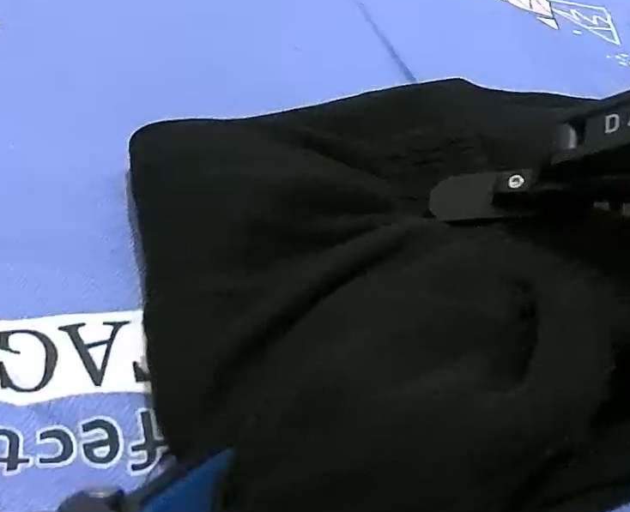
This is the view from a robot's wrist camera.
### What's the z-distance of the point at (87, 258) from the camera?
22.9 centimeters

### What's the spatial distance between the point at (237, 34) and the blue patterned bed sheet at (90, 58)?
9.5 centimeters

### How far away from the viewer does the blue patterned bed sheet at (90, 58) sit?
35.1 centimeters

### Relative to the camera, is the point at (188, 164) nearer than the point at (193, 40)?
yes

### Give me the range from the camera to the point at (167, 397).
17.3 centimeters

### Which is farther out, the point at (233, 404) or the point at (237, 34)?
the point at (237, 34)

